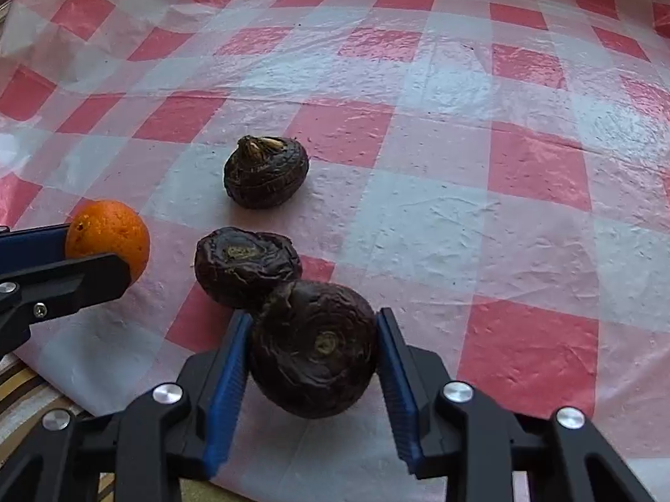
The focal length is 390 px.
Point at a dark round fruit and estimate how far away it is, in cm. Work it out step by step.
Location: (238, 265)
Edge pixels: (194, 261), (298, 277)
Span in the image = sqrt((298 - 194)^2 + (277 - 261)^2) = 105 px
Physical span ≈ 3.9 cm
Distance from the camera = focal length * physical span / span in the image = 390 * 3.9 / 105 = 14.5 cm
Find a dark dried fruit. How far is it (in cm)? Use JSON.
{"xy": [310, 361], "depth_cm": 10.4}
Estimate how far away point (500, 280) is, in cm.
14.1
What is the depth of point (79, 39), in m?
0.32
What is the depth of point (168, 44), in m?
0.34
